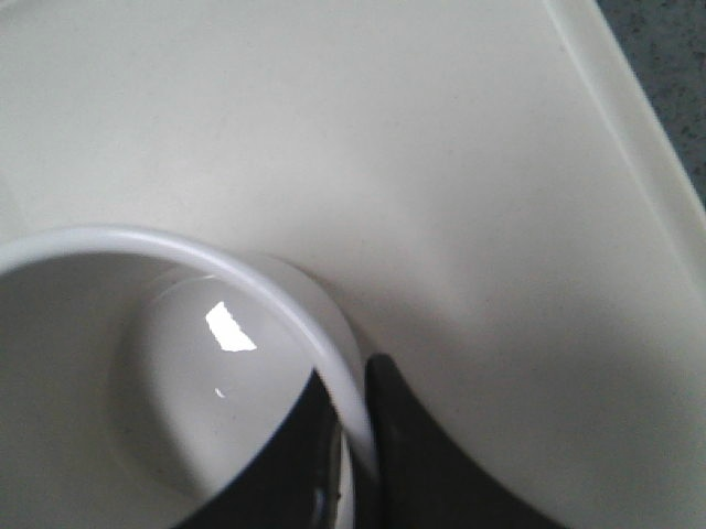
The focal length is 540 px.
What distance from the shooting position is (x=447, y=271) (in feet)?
0.600

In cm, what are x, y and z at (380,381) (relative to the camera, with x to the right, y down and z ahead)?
(0.6, 2.4, 9.9)

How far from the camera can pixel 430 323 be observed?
0.182 metres

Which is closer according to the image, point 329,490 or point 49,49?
point 329,490

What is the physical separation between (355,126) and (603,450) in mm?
136

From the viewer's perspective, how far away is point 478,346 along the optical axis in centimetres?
18.2

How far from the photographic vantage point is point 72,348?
145mm

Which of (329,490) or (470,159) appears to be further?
(470,159)

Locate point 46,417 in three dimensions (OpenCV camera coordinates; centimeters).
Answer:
(-7.7, 4.2, 13.9)

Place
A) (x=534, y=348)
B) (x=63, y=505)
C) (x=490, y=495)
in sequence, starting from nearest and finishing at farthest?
(x=490, y=495) < (x=63, y=505) < (x=534, y=348)

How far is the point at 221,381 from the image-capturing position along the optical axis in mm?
175

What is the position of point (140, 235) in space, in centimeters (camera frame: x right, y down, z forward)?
(-3.4, -0.3, 8.9)

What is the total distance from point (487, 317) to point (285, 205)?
78mm

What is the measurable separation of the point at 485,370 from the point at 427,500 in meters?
0.122

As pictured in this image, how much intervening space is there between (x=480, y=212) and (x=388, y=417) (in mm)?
111

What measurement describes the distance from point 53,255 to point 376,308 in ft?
0.360

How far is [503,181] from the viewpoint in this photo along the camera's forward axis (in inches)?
7.25

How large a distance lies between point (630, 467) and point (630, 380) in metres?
0.028

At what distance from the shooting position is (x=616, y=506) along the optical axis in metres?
0.180

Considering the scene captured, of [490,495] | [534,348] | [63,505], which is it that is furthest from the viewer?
[534,348]

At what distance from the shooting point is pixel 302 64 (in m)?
0.186

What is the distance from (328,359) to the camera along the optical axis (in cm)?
9.1
